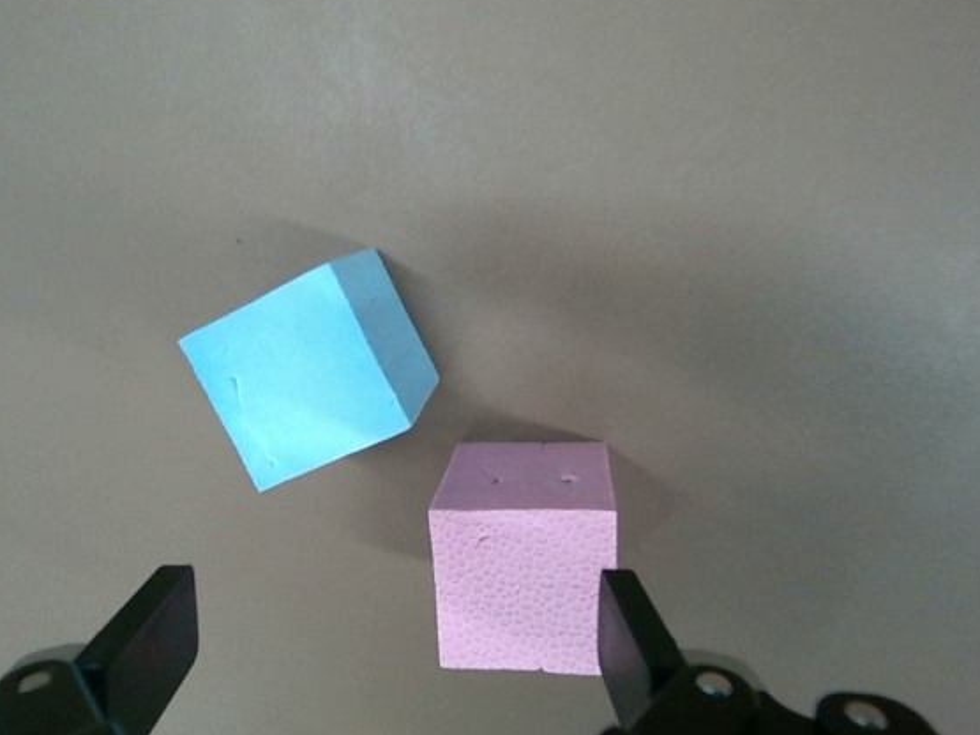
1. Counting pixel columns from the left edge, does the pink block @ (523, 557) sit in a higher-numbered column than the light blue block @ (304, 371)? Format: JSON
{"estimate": "yes"}
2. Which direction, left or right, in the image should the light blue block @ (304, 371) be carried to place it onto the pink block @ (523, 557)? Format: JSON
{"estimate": "right"}
